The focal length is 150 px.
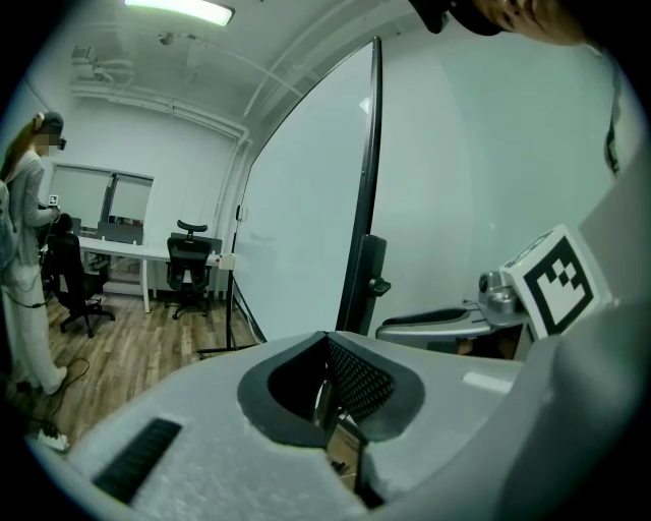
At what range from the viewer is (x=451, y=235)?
20.15 inches

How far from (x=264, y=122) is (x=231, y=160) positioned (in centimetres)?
123.2

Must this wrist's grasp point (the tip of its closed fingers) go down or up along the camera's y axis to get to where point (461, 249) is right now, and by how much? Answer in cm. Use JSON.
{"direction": "up", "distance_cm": 8.8}

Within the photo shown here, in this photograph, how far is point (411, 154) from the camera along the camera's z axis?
645 mm

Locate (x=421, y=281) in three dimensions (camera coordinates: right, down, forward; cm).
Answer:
(39.9, 9.4, 57.9)

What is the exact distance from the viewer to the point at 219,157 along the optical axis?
6.991 ft

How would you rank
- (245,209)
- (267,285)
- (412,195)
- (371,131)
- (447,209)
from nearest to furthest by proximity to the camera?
1. (371,131)
2. (267,285)
3. (447,209)
4. (412,195)
5. (245,209)

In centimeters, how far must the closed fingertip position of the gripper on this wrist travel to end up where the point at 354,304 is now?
6.0

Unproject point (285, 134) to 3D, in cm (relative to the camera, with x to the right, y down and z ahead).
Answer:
(-17.6, -53.4, 54.3)

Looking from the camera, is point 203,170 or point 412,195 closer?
point 412,195

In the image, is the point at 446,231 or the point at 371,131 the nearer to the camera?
the point at 371,131

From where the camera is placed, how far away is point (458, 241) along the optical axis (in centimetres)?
49.1

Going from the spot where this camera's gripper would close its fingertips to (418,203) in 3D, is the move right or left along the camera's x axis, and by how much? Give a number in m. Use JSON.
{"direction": "right", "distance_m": 0.413}

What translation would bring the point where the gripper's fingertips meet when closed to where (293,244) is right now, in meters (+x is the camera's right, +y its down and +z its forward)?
(-0.081, -0.085, 0.226)

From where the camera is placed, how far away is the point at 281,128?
0.63 meters

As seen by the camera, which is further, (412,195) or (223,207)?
(223,207)

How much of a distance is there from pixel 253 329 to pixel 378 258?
1960 mm

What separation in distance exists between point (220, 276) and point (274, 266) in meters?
2.54

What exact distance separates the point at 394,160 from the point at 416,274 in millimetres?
615

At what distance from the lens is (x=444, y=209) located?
536mm

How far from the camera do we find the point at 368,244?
165 mm

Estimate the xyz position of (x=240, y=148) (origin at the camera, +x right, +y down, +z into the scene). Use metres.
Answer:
(-1.653, -2.145, 2.360)

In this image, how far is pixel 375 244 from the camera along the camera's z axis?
0.545 ft

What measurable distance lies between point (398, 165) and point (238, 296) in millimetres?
2534

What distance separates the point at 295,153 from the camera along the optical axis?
41.1 cm

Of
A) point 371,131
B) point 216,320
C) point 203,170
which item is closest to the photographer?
point 371,131

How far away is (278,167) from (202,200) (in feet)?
8.36
